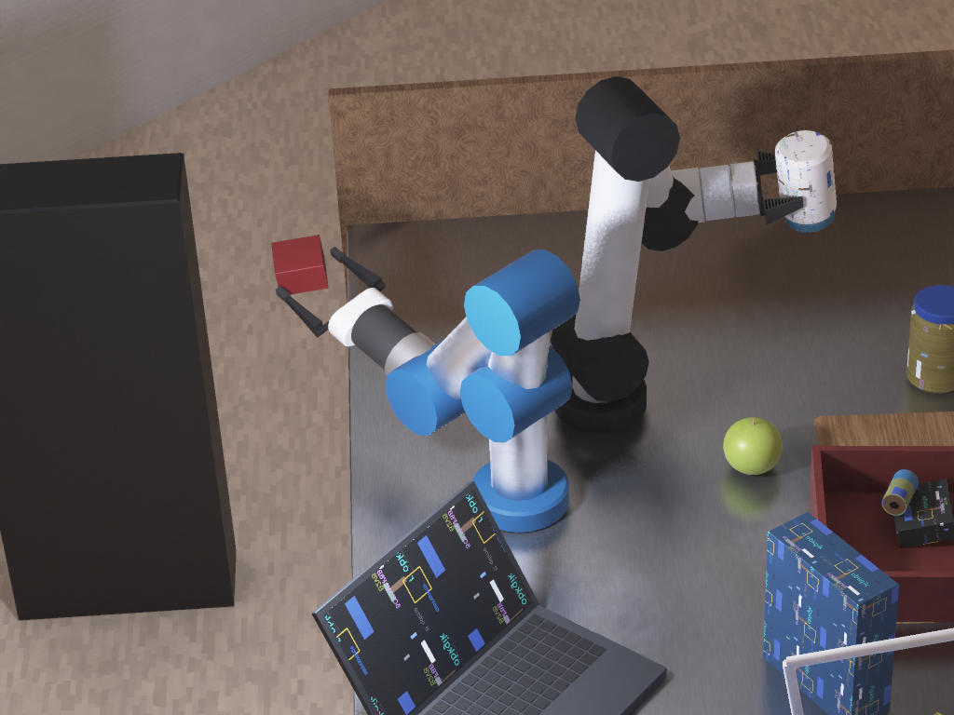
**How far is the spot at 812,593 from me, looking through this camera, in cm?**
287 centimetres

**What's the z-distance of the block at pixel 300,264 from the camera, in cm?**
339 centimetres

**Is the box at pixel 828,614 at less than 200 centimetres from the camera?**
No

